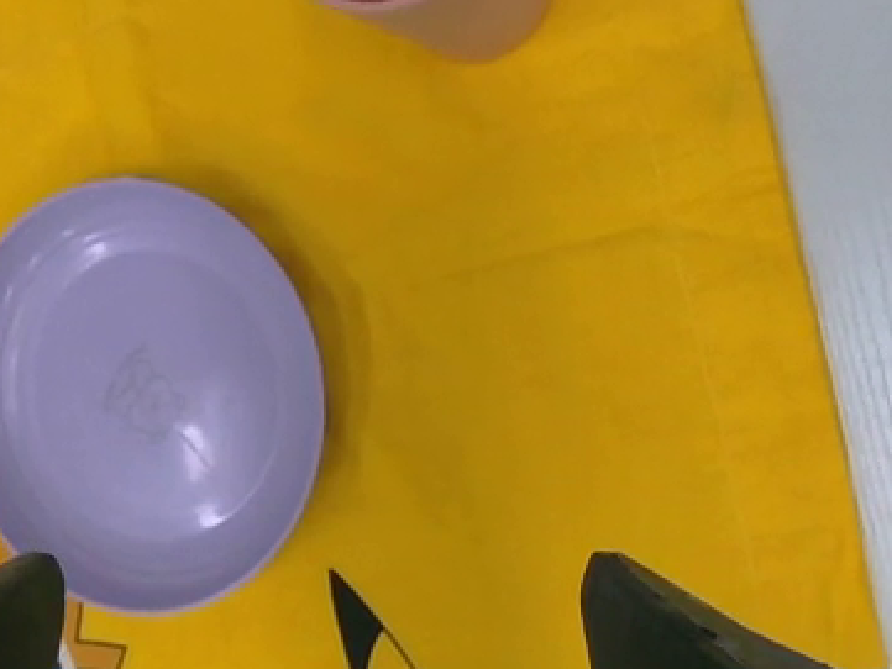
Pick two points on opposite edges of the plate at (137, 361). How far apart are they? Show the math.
Actual size ≈ 19.7 cm
Edge pixels: (137, 181), (137, 610)
Size in the image = 610 - 181 = 429 px
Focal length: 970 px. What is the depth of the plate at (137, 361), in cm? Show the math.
Depth = focal length * actual size / size in the image = 970 * 19.7 / 429 = 44.5 cm
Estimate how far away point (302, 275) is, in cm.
42.8
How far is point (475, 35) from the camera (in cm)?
34.1
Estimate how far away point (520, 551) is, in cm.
40.8
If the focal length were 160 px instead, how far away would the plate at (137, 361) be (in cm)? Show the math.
Depth = focal length * actual size / size in the image = 160 * 19.7 / 429 = 7.3 cm
